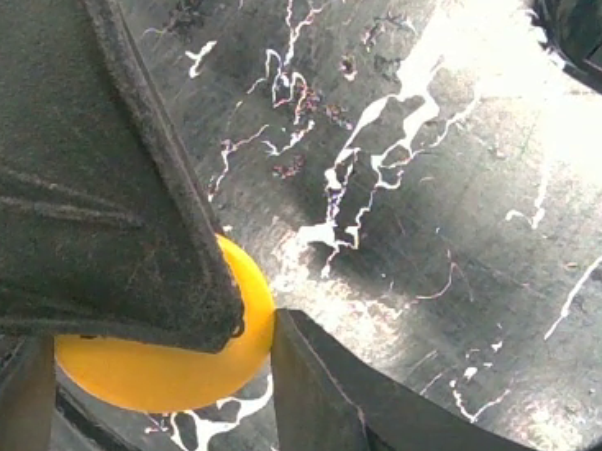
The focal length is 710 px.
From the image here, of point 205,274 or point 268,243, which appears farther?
point 268,243

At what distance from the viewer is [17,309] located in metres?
0.114

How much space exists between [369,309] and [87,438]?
5.53 inches

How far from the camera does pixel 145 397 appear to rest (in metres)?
0.151

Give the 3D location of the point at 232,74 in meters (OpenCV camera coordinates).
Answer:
(-0.027, -0.057, 0.271)

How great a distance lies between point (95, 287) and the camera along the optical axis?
121 millimetres

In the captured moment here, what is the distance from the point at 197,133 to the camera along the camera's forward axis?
0.276m

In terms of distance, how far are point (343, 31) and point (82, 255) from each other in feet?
0.561

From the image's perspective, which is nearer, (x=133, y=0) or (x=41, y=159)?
(x=41, y=159)

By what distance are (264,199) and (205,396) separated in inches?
5.09

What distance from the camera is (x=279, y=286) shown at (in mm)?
278

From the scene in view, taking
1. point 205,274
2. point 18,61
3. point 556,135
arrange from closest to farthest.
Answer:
point 18,61 < point 205,274 < point 556,135

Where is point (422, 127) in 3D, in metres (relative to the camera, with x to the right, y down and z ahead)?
(0.041, -0.035, 0.261)

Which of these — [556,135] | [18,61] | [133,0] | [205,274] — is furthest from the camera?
[133,0]

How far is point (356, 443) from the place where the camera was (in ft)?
0.265

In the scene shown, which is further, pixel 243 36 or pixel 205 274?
pixel 243 36

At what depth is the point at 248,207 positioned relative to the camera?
0.276 metres

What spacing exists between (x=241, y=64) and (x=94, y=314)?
167mm

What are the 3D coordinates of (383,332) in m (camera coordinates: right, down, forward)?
(0.029, 0.040, 0.273)

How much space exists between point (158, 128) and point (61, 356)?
60mm

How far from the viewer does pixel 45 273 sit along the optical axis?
0.116 m

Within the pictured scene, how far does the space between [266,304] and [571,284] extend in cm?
14.7

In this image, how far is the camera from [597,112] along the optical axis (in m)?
0.251
